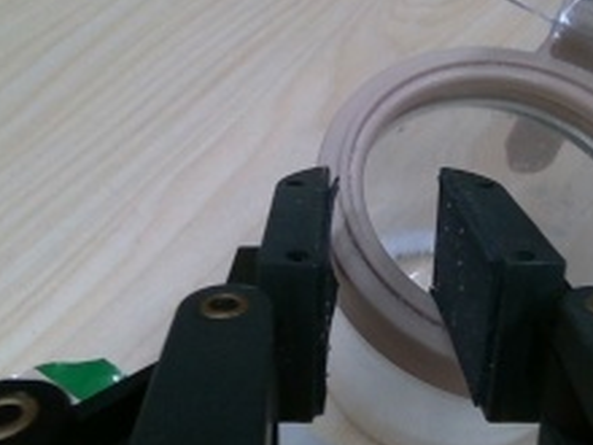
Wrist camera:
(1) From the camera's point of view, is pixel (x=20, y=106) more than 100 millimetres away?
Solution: yes
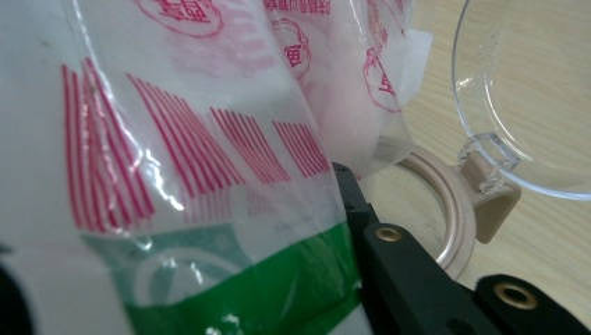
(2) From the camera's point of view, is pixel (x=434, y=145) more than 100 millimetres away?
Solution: yes
